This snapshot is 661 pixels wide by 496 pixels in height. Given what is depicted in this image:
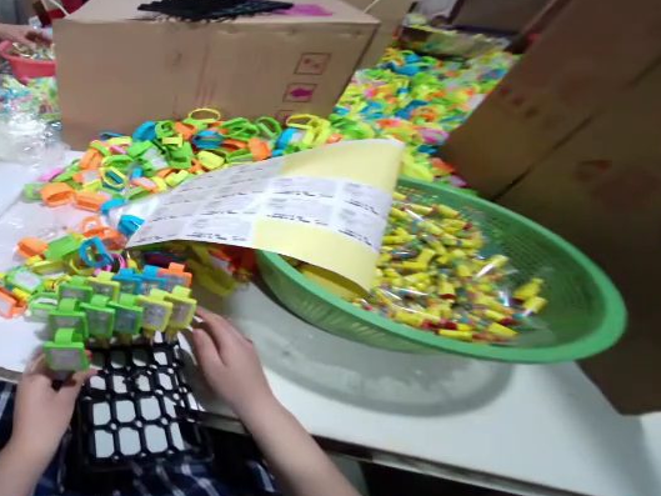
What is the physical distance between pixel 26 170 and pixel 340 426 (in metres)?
0.70

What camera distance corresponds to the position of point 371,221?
1.852ft

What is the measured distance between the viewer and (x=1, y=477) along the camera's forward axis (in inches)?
10.12

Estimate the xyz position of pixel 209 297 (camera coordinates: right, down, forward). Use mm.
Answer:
(-138, 89, 524)

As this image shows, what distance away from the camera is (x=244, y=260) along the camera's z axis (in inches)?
22.50

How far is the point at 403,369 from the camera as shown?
58.6cm

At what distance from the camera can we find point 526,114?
871mm

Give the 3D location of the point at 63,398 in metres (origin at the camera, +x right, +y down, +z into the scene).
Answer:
(-0.224, 0.196, 0.320)

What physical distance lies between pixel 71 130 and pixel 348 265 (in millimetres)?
601

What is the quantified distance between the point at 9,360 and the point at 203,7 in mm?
746

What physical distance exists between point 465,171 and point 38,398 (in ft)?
2.99

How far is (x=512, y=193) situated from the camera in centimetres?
86.7

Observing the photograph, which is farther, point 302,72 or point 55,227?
point 302,72

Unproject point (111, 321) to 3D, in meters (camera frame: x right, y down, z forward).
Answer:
(-0.184, 0.098, 0.338)

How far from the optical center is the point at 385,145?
68.0 cm

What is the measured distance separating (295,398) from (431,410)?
0.14 meters

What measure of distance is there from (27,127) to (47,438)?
2.197 ft

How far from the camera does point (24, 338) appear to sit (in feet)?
1.21

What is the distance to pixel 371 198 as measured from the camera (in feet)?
1.91
